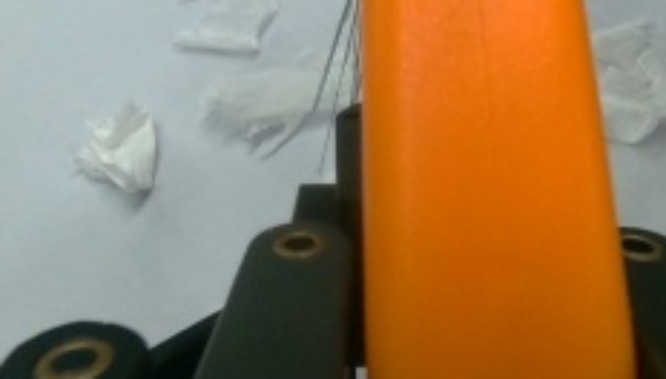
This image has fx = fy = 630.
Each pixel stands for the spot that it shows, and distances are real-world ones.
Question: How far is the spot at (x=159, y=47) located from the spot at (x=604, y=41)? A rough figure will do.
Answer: 0.20 meters

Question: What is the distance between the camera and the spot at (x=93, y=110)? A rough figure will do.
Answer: 0.26 meters

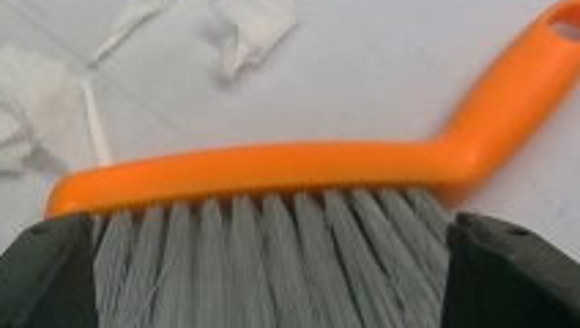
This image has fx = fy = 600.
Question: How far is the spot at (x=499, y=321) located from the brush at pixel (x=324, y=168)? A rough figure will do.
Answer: 0.08 meters

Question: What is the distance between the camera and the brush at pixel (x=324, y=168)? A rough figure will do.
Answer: 0.16 meters

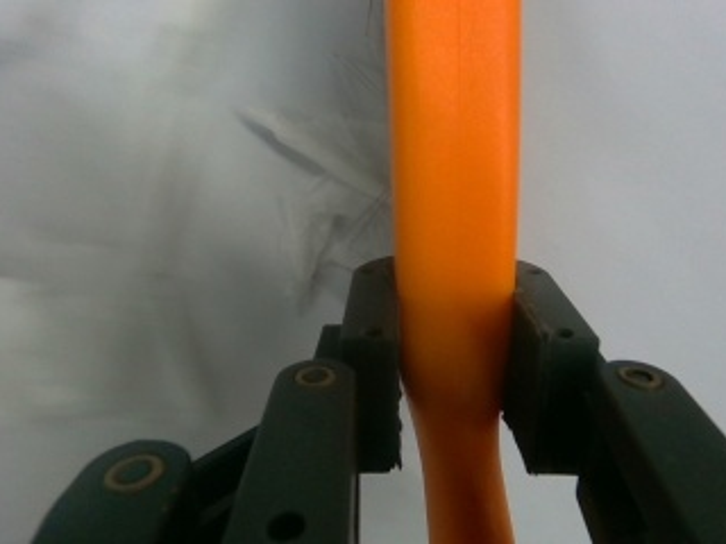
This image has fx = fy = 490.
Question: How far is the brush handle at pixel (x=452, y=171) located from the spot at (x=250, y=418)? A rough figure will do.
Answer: 0.11 meters

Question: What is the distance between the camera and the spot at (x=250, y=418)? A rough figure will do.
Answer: 0.16 meters

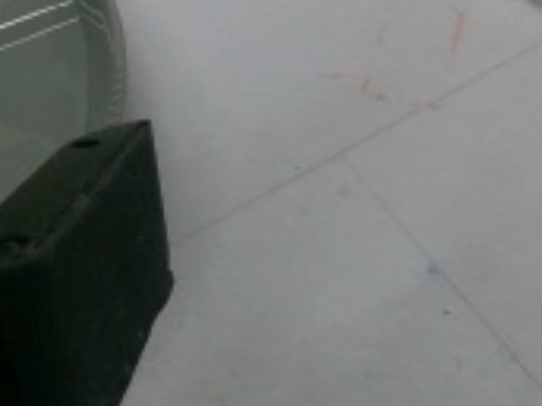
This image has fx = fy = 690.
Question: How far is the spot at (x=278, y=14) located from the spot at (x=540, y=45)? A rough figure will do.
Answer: 0.08 meters

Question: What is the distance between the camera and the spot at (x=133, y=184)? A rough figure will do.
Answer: 0.10 meters

